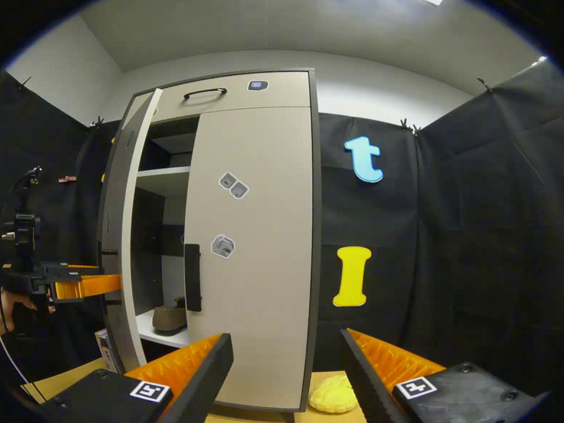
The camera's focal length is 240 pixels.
For the spot at (x=171, y=153) versus the shoe cabinet at (x=251, y=255), closer to the camera is the shoe cabinet at (x=251, y=255).
The spot at (x=186, y=86) is at a depth of 20.2 inches.
Along the camera's viewing axis, the spot at (x=350, y=226) is 39.8 inches out.
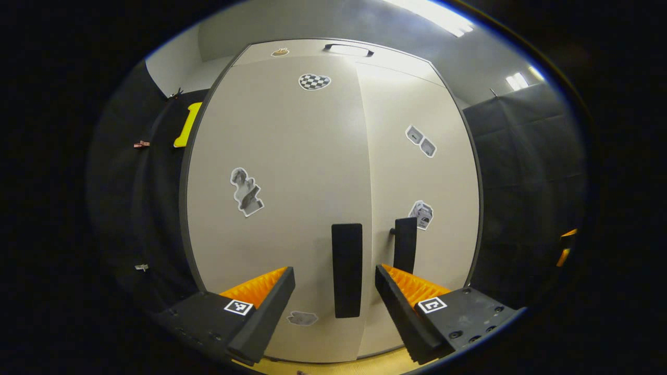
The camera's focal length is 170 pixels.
For the checkered heart at (x=314, y=82) versus the spot at (x=263, y=189), closer to the camera is the spot at (x=263, y=189).
The spot at (x=199, y=205) is at a depth of 6.9 inches.
Along the camera's viewing axis, the spot at (x=255, y=303) is 2.9 inches out.
